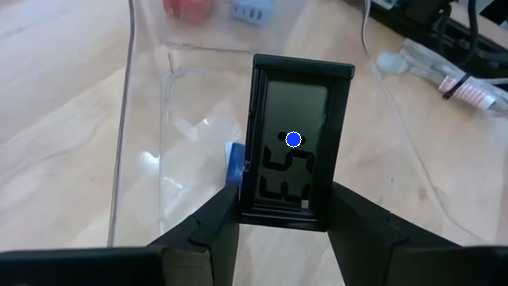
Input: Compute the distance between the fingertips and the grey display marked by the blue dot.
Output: 25 millimetres away.
